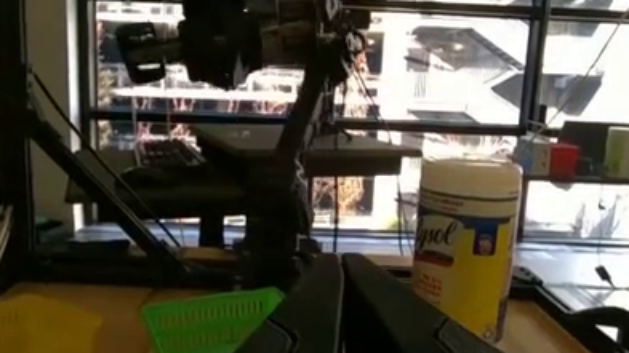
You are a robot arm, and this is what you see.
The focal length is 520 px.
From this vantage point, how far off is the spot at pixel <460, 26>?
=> About 3502 mm.
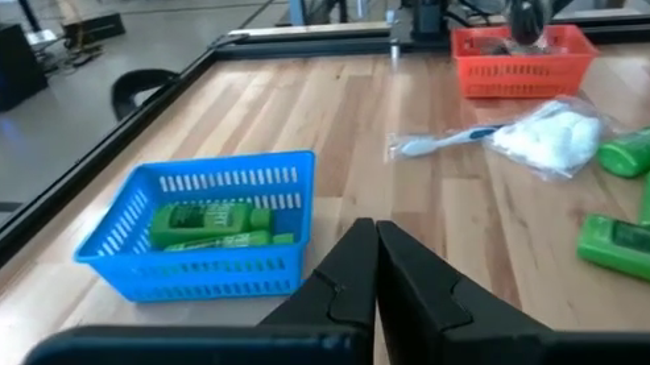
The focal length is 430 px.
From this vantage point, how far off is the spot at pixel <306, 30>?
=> About 841 mm.
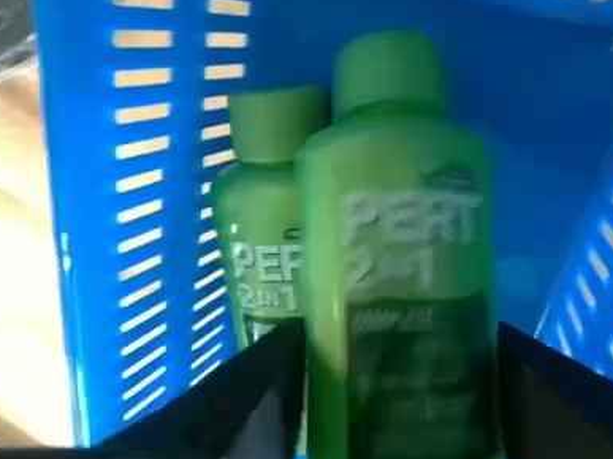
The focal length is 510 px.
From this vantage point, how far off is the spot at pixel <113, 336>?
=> About 122 mm.
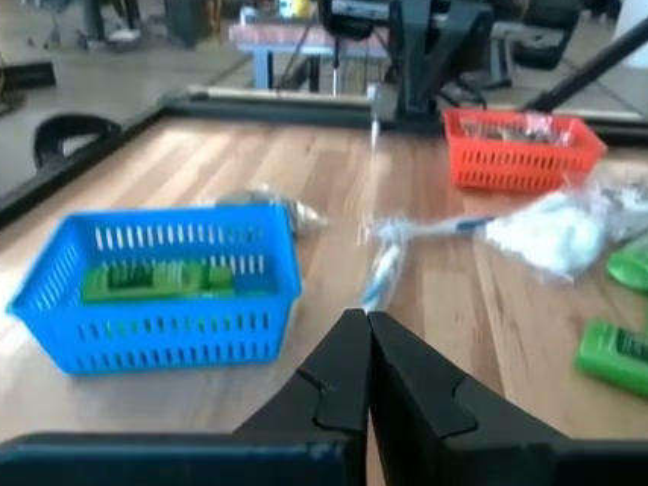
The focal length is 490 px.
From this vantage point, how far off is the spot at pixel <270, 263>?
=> About 368 mm.
